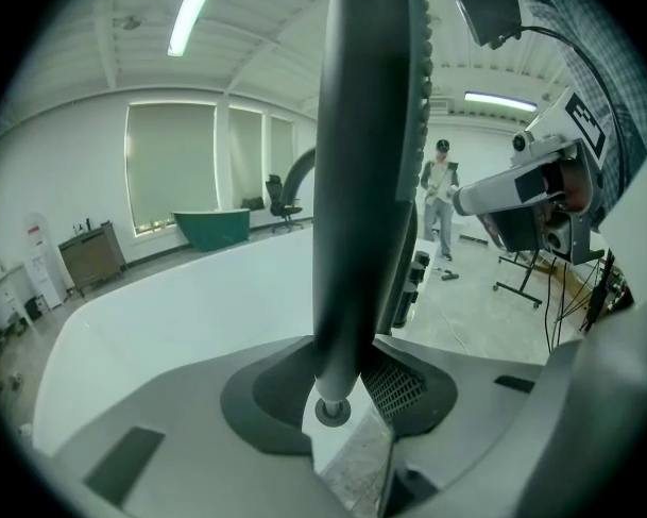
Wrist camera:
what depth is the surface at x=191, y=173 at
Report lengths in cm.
That's 218 centimetres.
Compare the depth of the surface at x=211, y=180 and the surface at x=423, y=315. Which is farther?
Probably the surface at x=211, y=180.
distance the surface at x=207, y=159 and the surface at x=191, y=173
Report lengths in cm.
Estimated: 40 centimetres.
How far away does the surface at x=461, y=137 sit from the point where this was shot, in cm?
About 217 centimetres.
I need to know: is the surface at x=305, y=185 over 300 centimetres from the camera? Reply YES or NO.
YES
